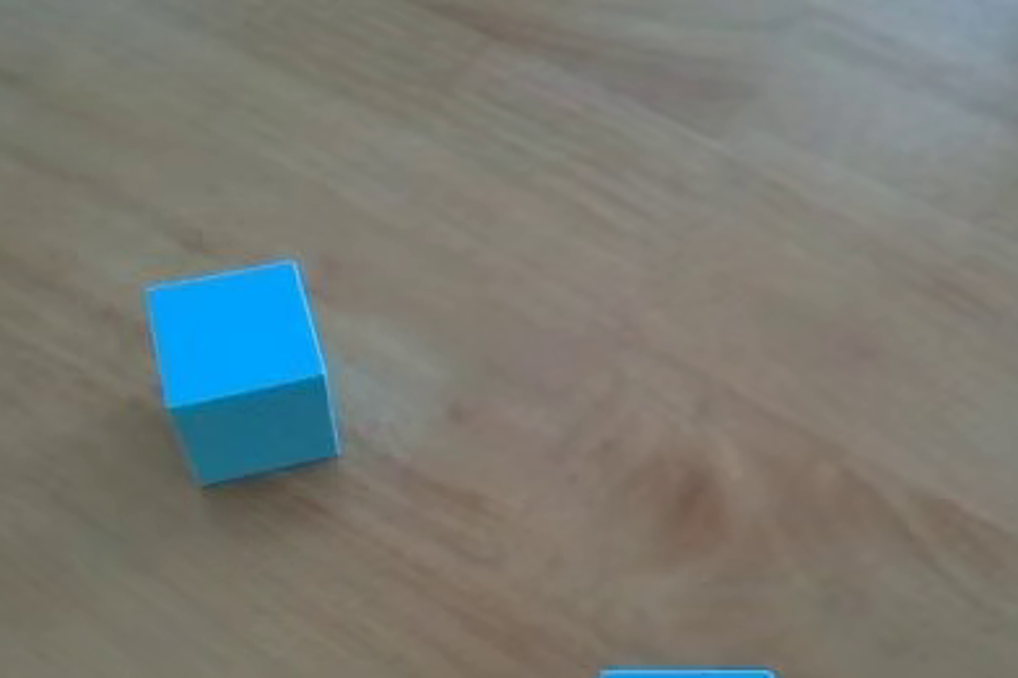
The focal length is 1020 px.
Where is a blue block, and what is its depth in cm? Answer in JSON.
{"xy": [240, 354], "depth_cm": 19.4}
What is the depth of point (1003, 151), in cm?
29.2
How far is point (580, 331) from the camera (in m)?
0.243
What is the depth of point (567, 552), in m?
0.213
